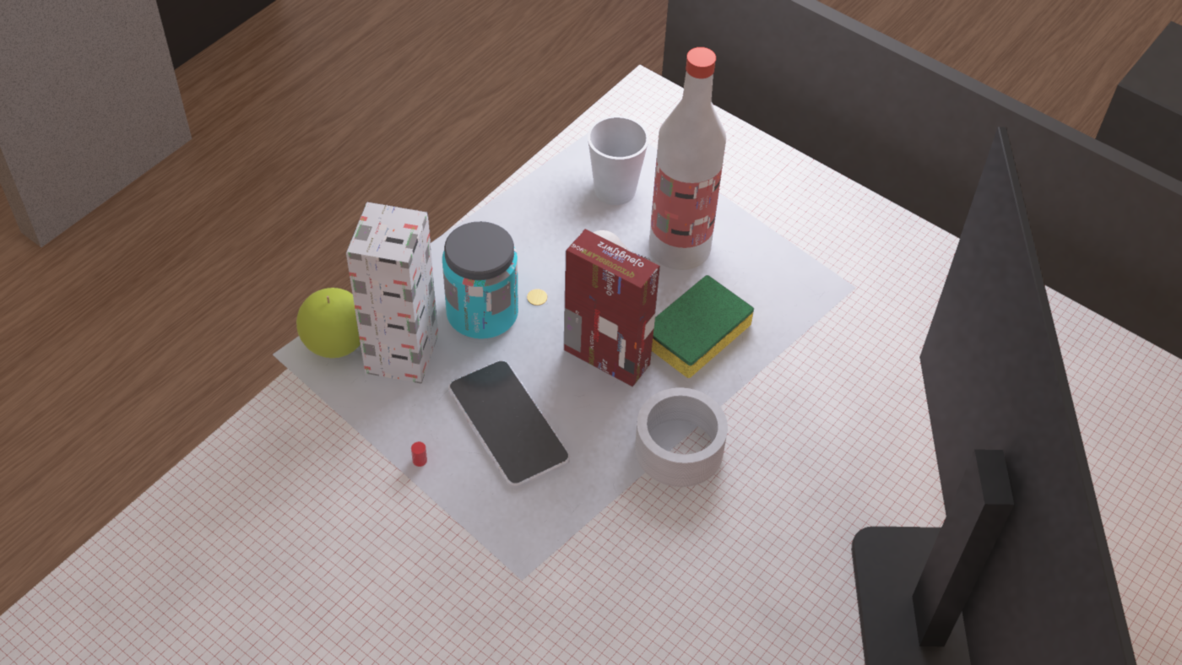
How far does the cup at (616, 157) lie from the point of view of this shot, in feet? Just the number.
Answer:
5.7
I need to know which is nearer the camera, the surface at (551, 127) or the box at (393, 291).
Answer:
box at (393, 291)
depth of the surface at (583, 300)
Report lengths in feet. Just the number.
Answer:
5.2
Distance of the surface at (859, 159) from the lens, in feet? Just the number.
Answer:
6.3
